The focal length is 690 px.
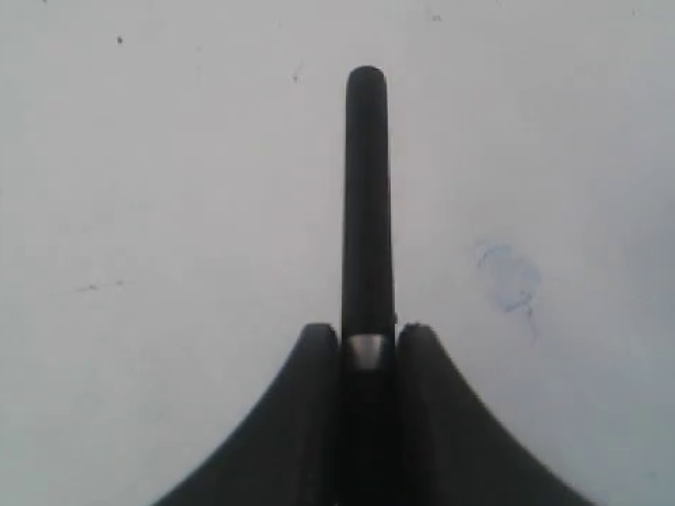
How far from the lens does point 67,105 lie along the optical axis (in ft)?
0.85

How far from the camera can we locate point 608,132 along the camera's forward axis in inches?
7.85

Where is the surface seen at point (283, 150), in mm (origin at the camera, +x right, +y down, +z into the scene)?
(-18, -34, 225)

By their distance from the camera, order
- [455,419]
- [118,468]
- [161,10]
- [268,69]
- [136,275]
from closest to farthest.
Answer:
1. [455,419]
2. [118,468]
3. [136,275]
4. [268,69]
5. [161,10]

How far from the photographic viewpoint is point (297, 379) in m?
0.10

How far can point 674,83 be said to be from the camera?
7.96 inches

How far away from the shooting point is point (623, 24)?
0.711 ft

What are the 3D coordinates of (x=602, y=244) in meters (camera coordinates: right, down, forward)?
(0.071, -0.002, 0.184)

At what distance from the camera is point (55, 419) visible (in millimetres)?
199

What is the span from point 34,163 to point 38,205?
20 millimetres

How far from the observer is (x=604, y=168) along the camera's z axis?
19.4 centimetres

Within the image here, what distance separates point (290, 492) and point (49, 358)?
157 millimetres

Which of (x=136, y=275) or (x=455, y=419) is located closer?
(x=455, y=419)

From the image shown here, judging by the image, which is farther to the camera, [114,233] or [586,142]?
[114,233]

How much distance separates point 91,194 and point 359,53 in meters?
0.10

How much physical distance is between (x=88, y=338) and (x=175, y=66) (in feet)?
0.35

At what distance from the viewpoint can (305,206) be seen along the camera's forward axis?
21.2 cm

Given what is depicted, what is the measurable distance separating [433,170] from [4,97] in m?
0.17

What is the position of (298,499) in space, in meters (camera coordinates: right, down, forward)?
(-0.004, 0.024, 0.071)

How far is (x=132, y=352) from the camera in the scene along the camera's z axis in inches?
7.99

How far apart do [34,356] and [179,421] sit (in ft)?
0.17

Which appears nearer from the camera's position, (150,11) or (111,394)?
(111,394)

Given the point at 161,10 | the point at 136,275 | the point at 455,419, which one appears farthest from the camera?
the point at 161,10
